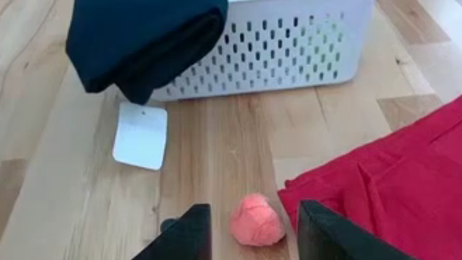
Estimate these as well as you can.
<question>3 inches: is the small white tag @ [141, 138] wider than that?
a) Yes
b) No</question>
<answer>b)</answer>
